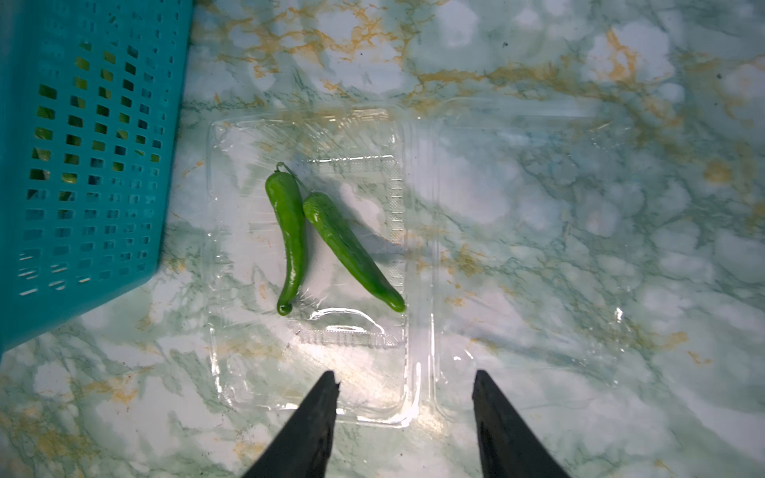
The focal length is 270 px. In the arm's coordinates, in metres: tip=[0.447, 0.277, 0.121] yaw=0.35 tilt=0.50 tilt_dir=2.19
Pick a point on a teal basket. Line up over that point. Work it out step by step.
Teal basket: at (94, 57)
Where the gripper would land: (416, 310)
Error right in the picture ≈ -0.197 m
Error up in the picture ≈ 0.152 m
Picture right, in the arm's axes = (cos(yaw), sin(yaw)) = (cos(0.35), sin(0.35)) = (0.939, 0.343)
Picture up, in the arm's axes = (-sin(yaw), cos(yaw)) = (-0.343, 0.939)
Move = error right × picture right + error up × picture up = -0.197 × (0.939, 0.343) + 0.152 × (-0.343, 0.939) = (-0.237, 0.075) m
New position = tip + move = (0.447, 0.277) + (-0.237, 0.075) = (0.210, 0.352) m
Distance to move = √((-0.237)² + 0.075²) = 0.249 m
Lined up before the move (within 0.02 m)? 0.249 ≥ 0.02, so no
